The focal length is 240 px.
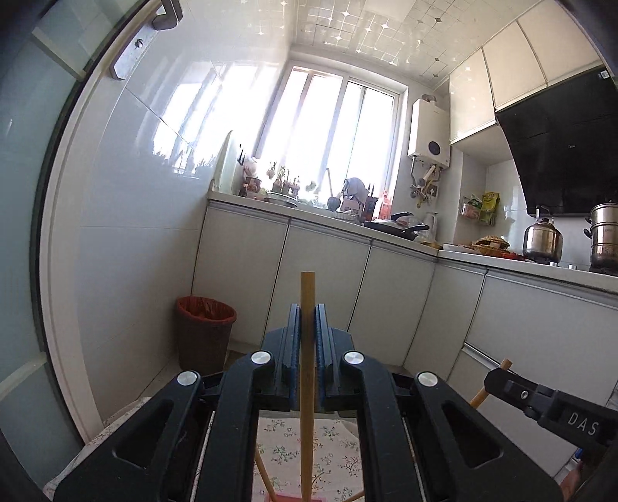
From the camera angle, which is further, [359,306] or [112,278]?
[359,306]

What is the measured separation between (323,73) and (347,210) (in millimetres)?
1305

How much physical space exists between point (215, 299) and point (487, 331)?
47.06 inches

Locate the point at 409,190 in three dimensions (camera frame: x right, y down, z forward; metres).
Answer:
(0.760, -0.477, 1.664)

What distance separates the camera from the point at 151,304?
66.9cm

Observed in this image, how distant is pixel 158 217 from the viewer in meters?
0.626

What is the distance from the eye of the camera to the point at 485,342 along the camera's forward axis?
2.210ft

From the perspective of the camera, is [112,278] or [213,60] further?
[213,60]

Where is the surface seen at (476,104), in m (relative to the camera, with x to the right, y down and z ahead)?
(1.091, -0.969, 1.038)

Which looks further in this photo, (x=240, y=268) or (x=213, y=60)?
(x=240, y=268)

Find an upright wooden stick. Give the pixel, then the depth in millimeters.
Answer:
(308, 370), 111 millimeters

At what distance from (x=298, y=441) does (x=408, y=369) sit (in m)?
0.984

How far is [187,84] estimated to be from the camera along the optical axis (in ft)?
1.663

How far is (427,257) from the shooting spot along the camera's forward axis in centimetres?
114.6

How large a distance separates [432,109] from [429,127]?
0.194m

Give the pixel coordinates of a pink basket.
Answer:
(293, 498)

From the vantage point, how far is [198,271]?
105.3 cm

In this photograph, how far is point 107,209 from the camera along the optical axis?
37.8cm

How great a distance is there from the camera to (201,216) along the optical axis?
99.7 centimetres
